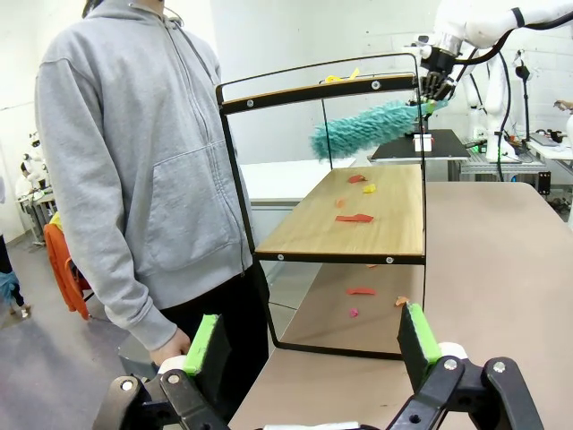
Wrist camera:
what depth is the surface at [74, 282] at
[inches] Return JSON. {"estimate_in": 70.0}
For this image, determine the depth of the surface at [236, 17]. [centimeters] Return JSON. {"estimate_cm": 198.4}
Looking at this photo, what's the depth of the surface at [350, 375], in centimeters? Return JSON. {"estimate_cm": 37.6}
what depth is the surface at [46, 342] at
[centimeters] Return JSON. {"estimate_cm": 170.3}
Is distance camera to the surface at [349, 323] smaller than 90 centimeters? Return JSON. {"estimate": true}
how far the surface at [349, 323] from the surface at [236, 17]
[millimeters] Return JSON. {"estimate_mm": 2247}
